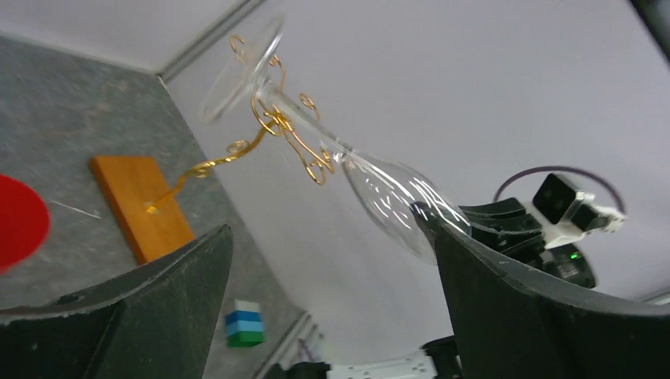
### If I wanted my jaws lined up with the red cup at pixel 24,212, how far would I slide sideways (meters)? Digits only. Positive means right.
-0.281

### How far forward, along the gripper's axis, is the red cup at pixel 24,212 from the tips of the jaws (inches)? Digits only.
3.9

